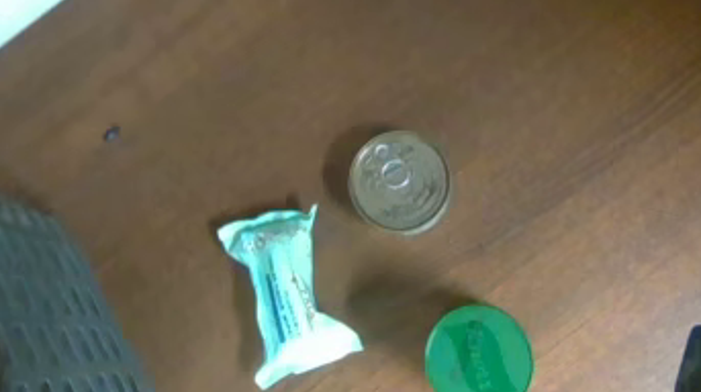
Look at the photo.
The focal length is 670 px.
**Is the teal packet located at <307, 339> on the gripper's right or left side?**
left

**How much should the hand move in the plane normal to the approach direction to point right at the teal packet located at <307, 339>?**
left 0.028 m, then down 0.258 m

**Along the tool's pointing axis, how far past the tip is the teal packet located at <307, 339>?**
0.279 m

